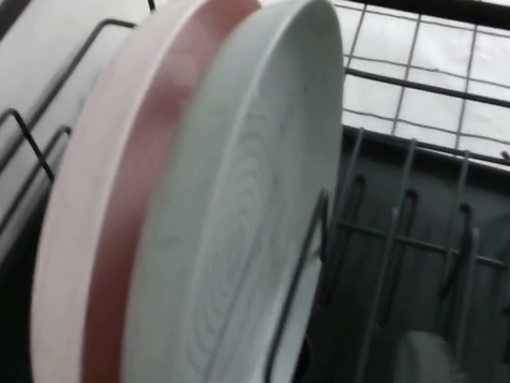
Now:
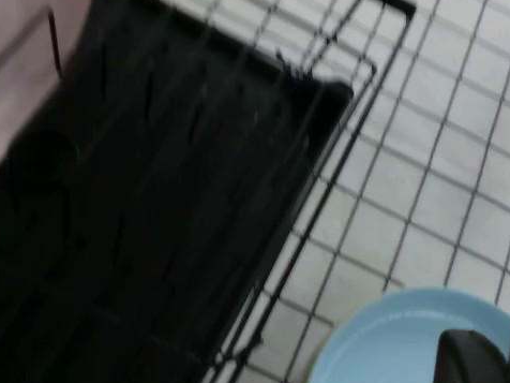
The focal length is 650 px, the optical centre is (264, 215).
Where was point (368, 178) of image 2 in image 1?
out of view
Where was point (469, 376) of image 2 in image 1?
on the gripper
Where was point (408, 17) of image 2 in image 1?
out of view
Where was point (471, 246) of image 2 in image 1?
out of view
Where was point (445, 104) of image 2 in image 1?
out of view
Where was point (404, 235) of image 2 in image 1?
out of view
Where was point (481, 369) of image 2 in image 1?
on the gripper
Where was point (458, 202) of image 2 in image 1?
out of view
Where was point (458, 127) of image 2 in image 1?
out of view
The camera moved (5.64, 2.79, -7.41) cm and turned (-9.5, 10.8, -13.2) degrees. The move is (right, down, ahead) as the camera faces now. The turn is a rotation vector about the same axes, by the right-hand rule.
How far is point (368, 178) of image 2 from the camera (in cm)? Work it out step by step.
Same point in image 1: out of view, so can't triangulate
Estimated depth ≈ 46.5 cm
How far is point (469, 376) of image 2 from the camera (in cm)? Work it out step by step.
Same point in image 1: it moves with the camera, so can't triangulate
Estimated depth ≈ 9.6 cm
